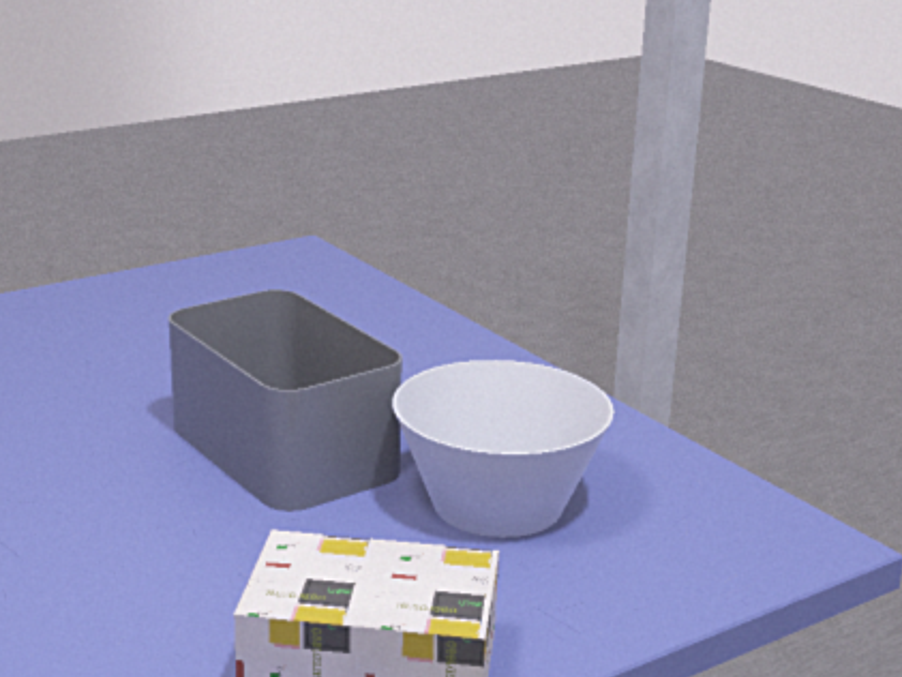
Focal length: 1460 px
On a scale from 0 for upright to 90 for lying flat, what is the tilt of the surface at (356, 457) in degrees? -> 0 deg
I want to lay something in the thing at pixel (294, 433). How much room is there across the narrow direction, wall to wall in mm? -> 116 mm
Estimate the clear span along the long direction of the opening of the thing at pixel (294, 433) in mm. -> 188 mm
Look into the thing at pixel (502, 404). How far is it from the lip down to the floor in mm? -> 77 mm
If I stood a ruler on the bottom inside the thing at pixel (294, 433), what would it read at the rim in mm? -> 97 mm
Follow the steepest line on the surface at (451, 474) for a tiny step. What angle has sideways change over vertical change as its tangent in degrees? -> 21 deg
